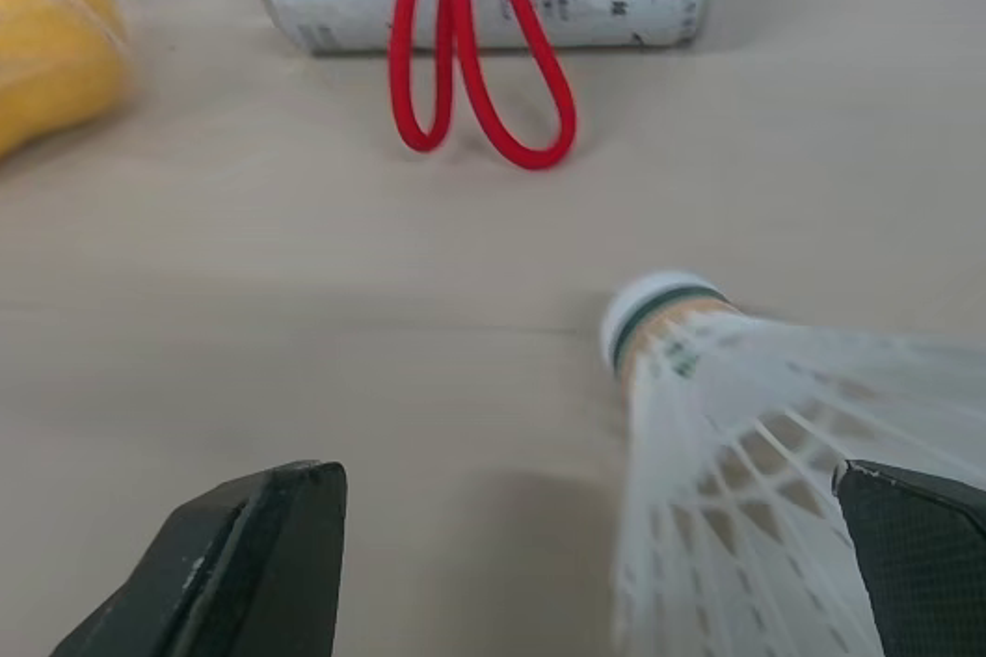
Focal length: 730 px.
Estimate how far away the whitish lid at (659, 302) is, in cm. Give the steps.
Actual span ≈ 2.5 cm
Edge pixels: (601, 340), (700, 277)
Apparent span = √((700 - 601)² + (340 - 277)²) = 117 px
Depth = focal length · actual span / apparent span = 730 · 2.5 / 117 = 15.6 cm
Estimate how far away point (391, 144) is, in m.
0.225
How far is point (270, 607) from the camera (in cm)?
6.8
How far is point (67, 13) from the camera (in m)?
0.215
